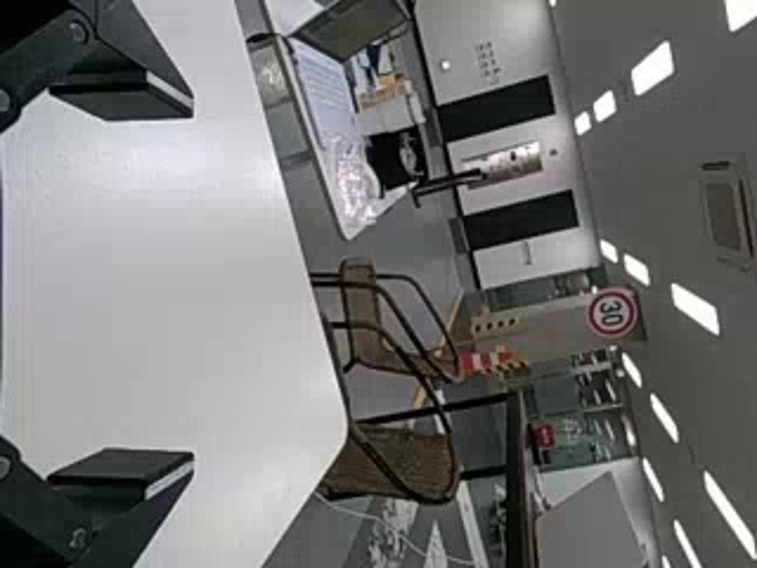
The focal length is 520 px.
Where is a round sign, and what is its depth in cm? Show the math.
Location: (613, 313)
Opposite edges: (613, 289), (613, 337)
Size in the image = 337 - 289 = 48 px
Real size ≈ 44.5 cm
Distance = focal length × real size / size in the image = 520 × 44.5 / 48 = 482.1 cm
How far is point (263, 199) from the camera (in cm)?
59.6
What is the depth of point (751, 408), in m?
4.36
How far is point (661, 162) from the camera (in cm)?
531.5
